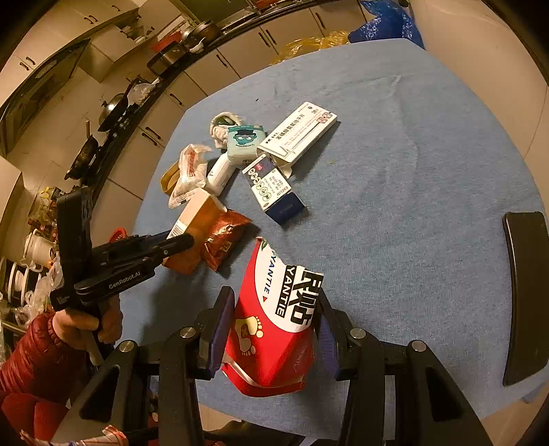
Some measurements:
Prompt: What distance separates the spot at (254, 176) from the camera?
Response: 0.235 m

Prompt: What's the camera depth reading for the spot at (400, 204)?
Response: 0.180 m

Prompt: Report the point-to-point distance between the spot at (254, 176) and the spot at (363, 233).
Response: 0.131 m

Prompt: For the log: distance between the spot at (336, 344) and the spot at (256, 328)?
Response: 0.041 m

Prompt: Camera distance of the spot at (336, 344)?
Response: 0.067 m

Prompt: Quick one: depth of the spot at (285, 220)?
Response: 0.230 m

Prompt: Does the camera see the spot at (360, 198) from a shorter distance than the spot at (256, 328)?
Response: no

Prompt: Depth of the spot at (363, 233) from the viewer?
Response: 0.187 m

